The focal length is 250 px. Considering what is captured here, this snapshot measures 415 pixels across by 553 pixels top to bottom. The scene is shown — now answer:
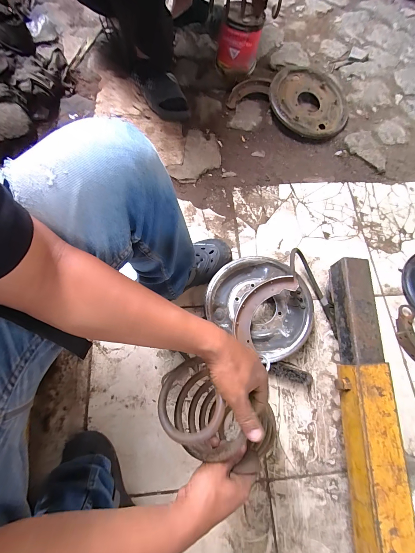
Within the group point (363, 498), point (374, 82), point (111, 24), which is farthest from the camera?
point (374, 82)

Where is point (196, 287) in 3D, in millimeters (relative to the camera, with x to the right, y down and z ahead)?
(-30, 32, 710)

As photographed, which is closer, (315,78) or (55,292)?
(55,292)

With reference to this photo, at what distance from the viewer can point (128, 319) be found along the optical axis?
0.282m

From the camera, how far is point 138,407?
0.590 metres

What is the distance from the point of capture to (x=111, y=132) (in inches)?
10.01

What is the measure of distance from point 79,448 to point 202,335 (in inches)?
17.32

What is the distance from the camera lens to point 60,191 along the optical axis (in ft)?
0.818

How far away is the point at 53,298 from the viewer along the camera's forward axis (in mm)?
254

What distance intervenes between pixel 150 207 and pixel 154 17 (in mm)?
566

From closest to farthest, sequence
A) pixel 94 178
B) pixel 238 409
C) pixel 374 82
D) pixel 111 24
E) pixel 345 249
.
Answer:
pixel 94 178 < pixel 238 409 < pixel 345 249 < pixel 111 24 < pixel 374 82

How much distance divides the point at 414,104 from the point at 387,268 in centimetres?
72.4

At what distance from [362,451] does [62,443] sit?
610 mm

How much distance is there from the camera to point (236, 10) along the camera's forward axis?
0.830m

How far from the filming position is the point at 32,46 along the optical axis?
834 mm

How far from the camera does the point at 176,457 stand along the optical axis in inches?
21.98

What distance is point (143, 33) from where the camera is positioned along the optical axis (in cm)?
61.4

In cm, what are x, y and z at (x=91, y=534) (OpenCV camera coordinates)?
(-11.8, 26.3, 25.6)

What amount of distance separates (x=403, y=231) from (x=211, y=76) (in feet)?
2.897

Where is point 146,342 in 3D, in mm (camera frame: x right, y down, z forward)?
(-72, 79, 299)

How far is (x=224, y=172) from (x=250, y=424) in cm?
74.5

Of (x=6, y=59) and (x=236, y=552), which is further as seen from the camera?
(x=6, y=59)

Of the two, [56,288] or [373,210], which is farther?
[373,210]
